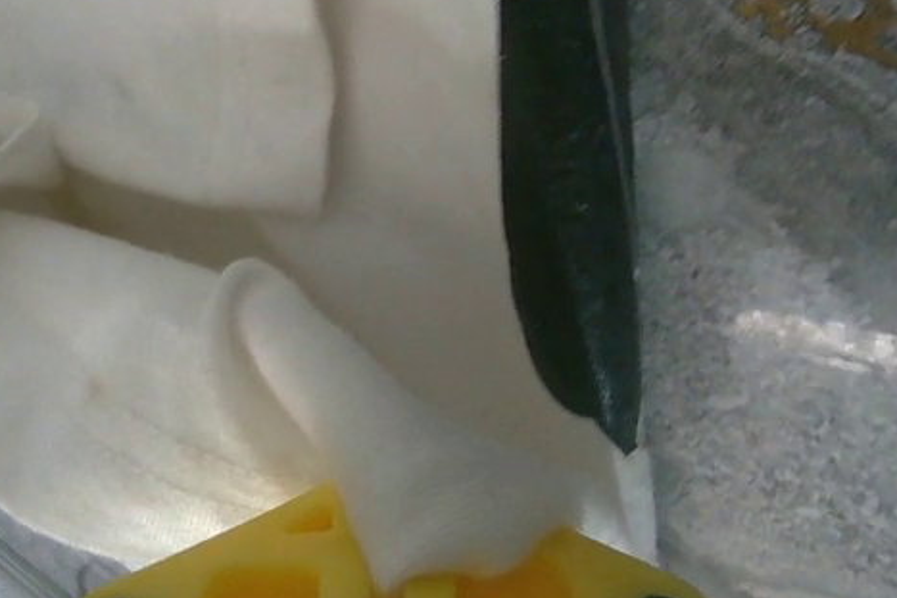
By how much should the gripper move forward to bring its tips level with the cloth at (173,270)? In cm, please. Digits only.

4.0

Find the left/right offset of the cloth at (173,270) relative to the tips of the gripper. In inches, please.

left by 1.4

